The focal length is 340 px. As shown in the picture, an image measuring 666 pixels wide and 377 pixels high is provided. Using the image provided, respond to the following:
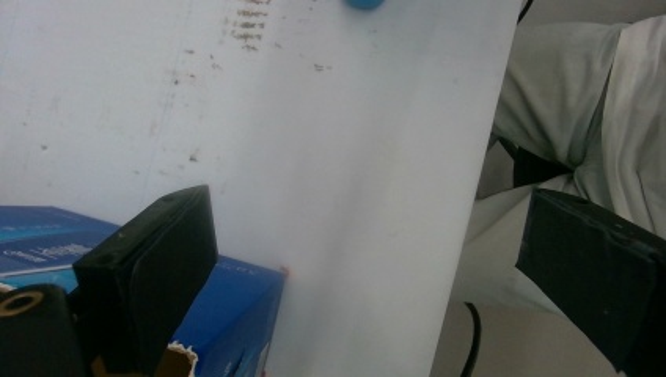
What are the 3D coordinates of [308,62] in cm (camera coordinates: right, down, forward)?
(-2.3, -11.6, 31.3)

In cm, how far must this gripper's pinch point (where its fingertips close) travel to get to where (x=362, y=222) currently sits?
19.2

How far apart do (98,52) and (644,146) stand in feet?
1.89

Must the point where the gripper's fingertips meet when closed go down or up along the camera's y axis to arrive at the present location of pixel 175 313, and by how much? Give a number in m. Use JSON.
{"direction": "down", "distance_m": 0.021}

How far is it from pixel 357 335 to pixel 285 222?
0.389ft

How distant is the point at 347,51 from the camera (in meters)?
0.31

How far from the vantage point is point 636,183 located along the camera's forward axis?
370 millimetres

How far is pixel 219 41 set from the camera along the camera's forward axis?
12.60 inches

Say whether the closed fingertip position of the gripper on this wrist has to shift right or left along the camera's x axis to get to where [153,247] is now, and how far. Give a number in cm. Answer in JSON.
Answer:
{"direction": "left", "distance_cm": 4.6}

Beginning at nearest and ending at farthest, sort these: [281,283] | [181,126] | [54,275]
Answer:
[54,275], [281,283], [181,126]

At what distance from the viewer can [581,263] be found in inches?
2.83

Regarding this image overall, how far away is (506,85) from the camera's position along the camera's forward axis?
461mm

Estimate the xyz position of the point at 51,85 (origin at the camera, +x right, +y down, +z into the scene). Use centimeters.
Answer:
(-27.8, -10.2, 33.3)

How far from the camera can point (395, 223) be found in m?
0.30

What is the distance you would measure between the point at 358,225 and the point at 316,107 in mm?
113

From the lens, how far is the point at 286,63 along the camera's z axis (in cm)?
31.4

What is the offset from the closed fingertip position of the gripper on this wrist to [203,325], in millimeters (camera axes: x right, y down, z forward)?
(-77, 64, 63)

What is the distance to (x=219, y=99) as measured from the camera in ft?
1.04

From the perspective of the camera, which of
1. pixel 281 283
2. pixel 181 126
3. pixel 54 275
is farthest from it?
pixel 181 126

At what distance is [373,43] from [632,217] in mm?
344

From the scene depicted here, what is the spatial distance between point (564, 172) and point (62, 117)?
0.62 metres

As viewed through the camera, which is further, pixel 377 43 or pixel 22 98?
pixel 22 98

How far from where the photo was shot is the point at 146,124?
0.32 m

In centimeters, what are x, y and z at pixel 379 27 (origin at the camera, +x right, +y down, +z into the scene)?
(4.2, -14.7, 30.9)

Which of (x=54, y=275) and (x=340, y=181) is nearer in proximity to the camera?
(x=54, y=275)

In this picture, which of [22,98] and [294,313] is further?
[22,98]

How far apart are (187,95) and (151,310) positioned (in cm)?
29.5
